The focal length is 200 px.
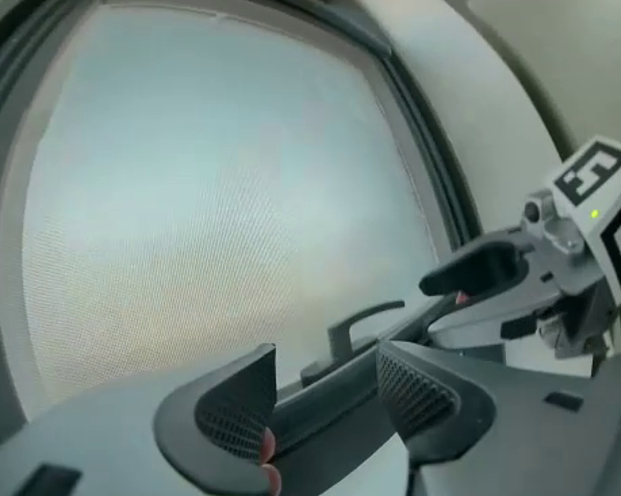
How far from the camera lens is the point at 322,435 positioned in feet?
0.507

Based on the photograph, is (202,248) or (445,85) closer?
(202,248)

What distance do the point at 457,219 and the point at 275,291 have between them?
18.00 inches

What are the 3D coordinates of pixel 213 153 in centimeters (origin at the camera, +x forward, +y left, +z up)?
(24.7, 13.1, 12.5)

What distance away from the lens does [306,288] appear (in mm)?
272

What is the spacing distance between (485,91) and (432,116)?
0.542 ft

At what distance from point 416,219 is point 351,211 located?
22.2 centimetres

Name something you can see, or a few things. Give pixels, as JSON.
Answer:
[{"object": "bar", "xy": [326, 415]}]

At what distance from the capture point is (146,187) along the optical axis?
0.196 metres

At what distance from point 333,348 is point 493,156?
22.82 inches

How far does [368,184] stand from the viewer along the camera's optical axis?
1.317ft

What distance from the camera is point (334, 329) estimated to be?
0.784 feet

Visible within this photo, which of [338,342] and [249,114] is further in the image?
[249,114]

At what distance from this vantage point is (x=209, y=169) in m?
0.240

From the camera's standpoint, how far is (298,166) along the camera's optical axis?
316mm

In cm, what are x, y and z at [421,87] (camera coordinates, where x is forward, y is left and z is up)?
(49.4, -34.1, 51.4)

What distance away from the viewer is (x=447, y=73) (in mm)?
415

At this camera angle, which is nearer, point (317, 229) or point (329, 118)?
point (317, 229)
